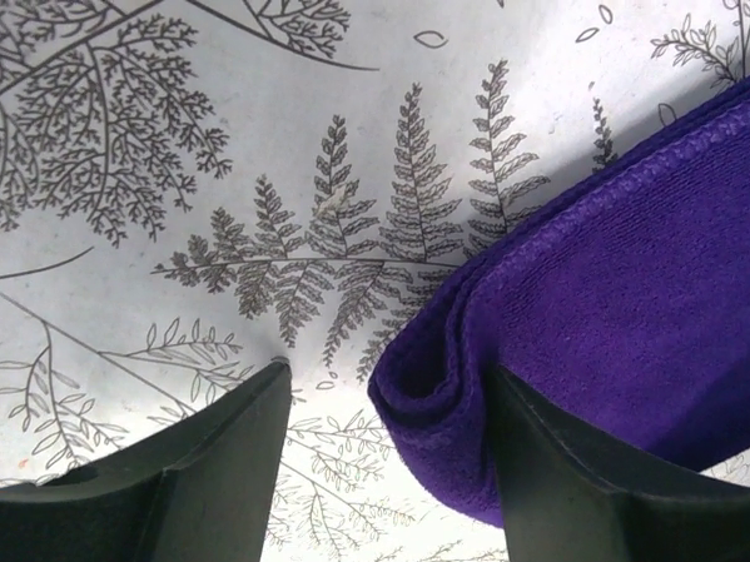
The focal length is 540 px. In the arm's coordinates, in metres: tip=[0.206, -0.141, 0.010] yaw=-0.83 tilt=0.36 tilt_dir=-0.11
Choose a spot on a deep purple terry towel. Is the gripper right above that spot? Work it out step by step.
Deep purple terry towel: pixel (696, 299)
Where the gripper would land: (386, 376)
Error right in the image: about 0.097 m
Error up in the image: about 0.010 m
Image right, in the arm's axes = (cos(yaw), sin(yaw)) = (cos(-0.83), sin(-0.83)) = (0.675, -0.738)
Image up, in the arm's axes = (-sin(yaw), cos(yaw)) = (0.738, 0.675)
Move = error right * image right + error up * image up = 0.097 * (0.675, -0.738) + 0.010 * (0.738, 0.675) = (0.073, -0.065) m
Target = tip + move = (0.206, -0.141) + (0.073, -0.065) = (0.279, -0.206) m
Distance to move = sqrt(0.073^2 + (-0.065)^2) = 0.098 m
Lined up (within 0.02 m)? 0.098 >= 0.02, so no
